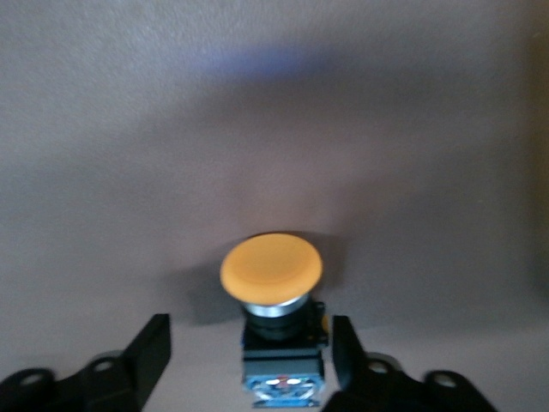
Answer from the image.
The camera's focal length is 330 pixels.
need to line up on the black-bodied yellow-capped button at (272, 275), how much each way
Give it in inches. Just the number. Positive means right and up.
Answer:
(0.3, 1.5)
